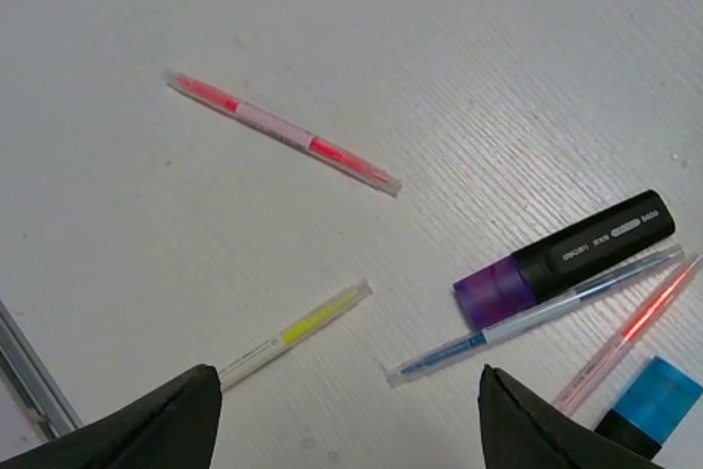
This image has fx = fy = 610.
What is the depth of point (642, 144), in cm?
29.8
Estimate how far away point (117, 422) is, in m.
0.105
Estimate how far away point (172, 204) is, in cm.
34.8
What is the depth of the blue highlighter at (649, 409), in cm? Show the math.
Physical span: about 2.5 cm
Opposite edges: (626, 392), (673, 428)
Apparent span = sqrt((673 - 626)^2 + (428 - 392)^2) = 59 px
Distance = focal length * physical span / apparent span = 610 * 2.5 / 59 = 25.8 cm
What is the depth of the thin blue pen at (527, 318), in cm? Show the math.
Physical span: about 15.5 cm
Opposite edges: (387, 381), (682, 250)
Apparent span = sqrt((682 - 387)^2 + (381 - 250)^2) = 323 px
Distance = focal length * physical span / apparent span = 610 * 15.5 / 323 = 29.3 cm
